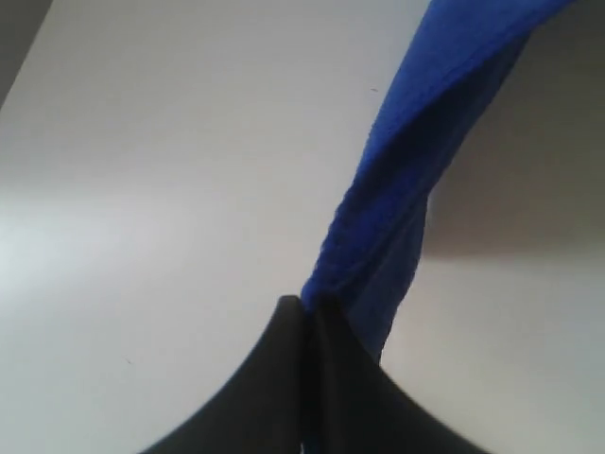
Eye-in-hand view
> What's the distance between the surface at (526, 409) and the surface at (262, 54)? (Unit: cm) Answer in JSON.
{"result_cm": 36.3}
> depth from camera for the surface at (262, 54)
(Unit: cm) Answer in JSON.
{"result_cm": 42.4}
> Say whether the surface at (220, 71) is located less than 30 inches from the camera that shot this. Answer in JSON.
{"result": true}
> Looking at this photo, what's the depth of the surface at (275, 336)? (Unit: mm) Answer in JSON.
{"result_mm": 94}
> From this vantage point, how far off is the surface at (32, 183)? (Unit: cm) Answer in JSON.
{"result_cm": 52.9}
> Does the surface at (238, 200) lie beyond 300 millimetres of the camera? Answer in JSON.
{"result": true}
